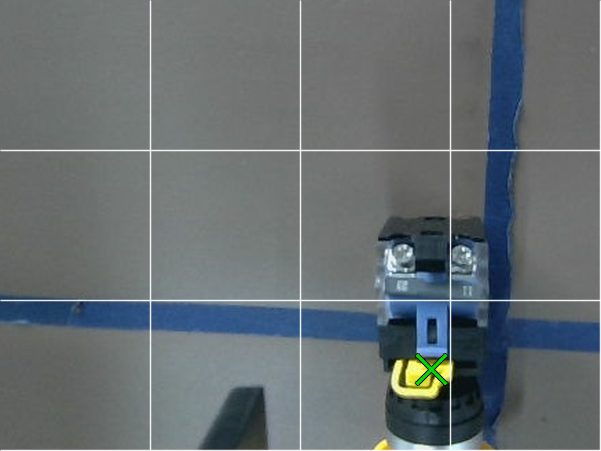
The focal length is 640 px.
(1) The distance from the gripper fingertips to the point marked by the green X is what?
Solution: 1.3 cm
